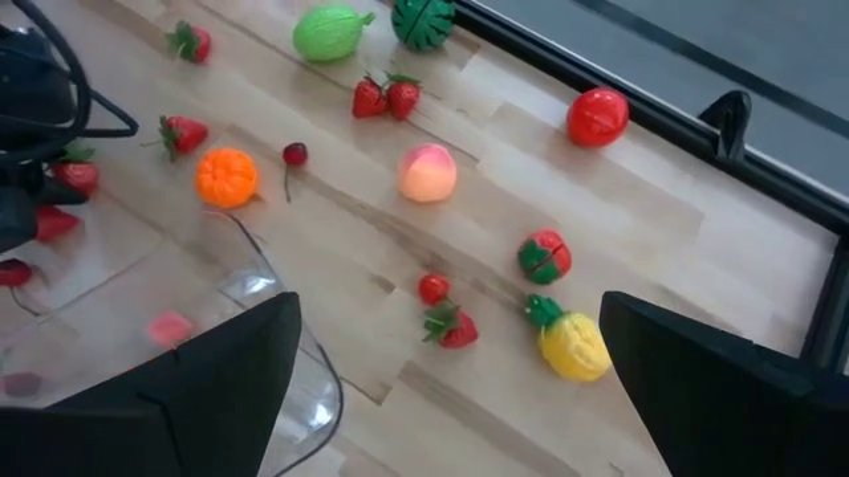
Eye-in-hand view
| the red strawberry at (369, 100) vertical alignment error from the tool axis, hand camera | Up: 3.4 centimetres. |
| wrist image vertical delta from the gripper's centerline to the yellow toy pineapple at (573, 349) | Down: 13.6 centimetres. |
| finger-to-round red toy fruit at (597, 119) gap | 34.6 centimetres. |
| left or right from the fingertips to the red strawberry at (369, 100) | Left. |
